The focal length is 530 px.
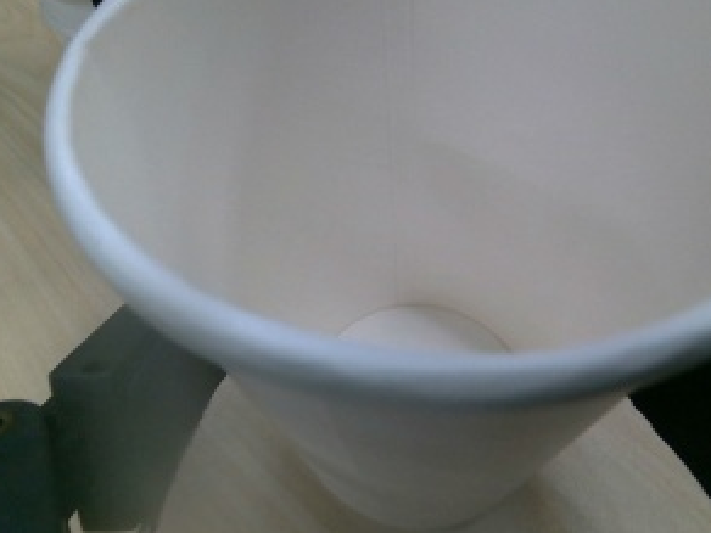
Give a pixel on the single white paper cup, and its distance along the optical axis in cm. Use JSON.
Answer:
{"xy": [437, 215], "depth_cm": 11.9}

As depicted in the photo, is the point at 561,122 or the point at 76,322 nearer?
the point at 561,122

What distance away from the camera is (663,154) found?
79 millimetres

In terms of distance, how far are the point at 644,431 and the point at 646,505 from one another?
0.02 m

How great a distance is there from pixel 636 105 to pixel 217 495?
5.04 inches

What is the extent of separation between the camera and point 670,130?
88 millimetres

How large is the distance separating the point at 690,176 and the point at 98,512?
98mm

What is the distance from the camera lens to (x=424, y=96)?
0.10m

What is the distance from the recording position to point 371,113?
9.8cm

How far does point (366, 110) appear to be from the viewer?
0.10 metres

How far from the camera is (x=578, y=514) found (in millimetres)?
125

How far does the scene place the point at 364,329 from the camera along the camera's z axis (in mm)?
148

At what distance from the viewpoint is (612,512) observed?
0.12 meters

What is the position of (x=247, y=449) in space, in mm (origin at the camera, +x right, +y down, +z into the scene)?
(-29, 49, 142)

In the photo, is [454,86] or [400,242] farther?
[400,242]

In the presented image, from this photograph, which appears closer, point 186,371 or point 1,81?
point 186,371

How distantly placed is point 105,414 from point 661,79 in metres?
0.09

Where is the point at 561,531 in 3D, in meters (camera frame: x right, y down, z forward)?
(0.048, 0.063, 0.123)
